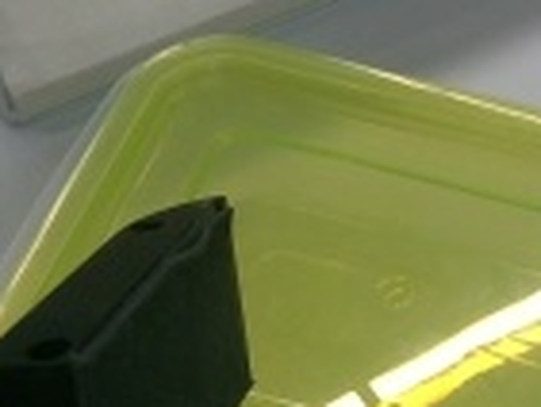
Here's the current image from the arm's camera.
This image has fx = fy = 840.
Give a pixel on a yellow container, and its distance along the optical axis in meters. (431,335), 0.215 m
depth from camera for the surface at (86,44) Close to 0.272 m.
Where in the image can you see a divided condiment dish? I can't tell, because I don't see any divided condiment dish.
